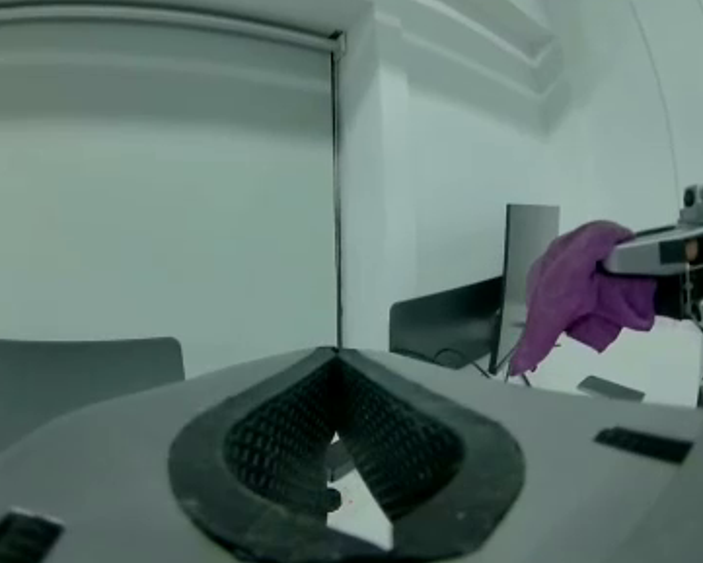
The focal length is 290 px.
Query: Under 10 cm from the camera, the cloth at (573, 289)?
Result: No
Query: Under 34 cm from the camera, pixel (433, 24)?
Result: No
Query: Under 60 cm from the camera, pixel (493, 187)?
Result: No
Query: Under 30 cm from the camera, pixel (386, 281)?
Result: No
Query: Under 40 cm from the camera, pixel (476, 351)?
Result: No
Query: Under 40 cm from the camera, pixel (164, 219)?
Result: No
